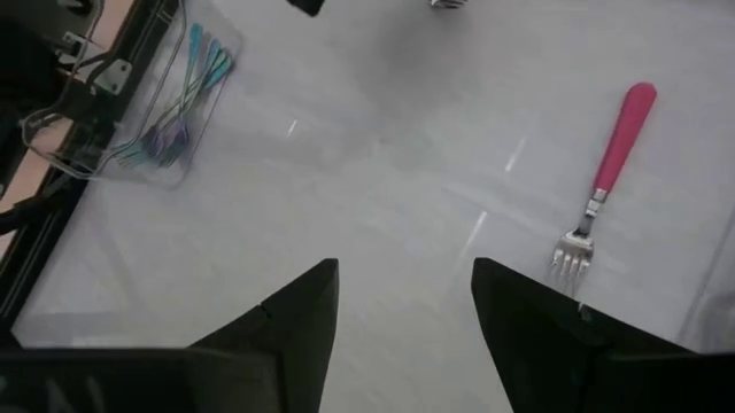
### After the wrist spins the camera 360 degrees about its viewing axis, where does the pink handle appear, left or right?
right

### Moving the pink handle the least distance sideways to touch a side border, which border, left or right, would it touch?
right

